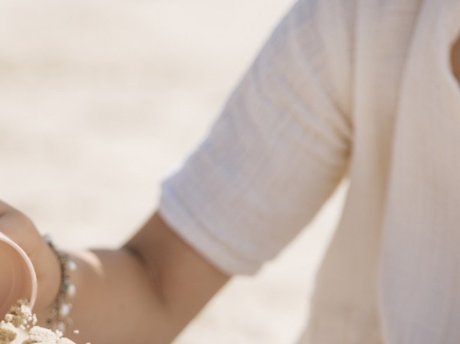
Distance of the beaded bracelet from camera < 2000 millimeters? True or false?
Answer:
true
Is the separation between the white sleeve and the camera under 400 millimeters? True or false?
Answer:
false
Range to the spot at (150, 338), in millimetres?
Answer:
896 millimeters
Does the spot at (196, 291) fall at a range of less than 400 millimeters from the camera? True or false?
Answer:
false
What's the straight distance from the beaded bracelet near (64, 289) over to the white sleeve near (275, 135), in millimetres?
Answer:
167 millimeters
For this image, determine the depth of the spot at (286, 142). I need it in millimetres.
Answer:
902 millimeters
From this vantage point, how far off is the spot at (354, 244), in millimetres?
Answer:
932 millimeters
